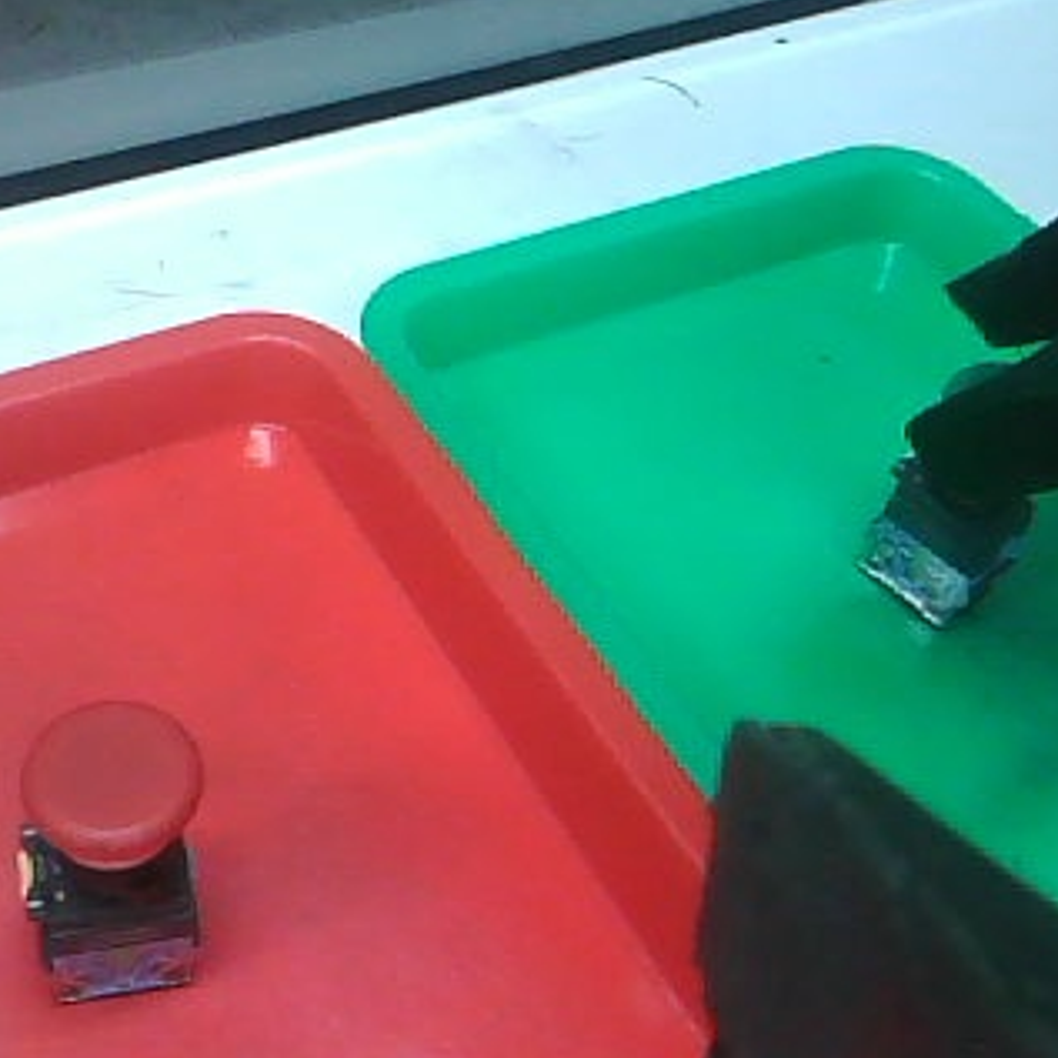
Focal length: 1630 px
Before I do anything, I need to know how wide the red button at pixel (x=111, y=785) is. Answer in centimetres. 3.7 centimetres
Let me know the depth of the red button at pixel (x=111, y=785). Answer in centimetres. 34.1 centimetres
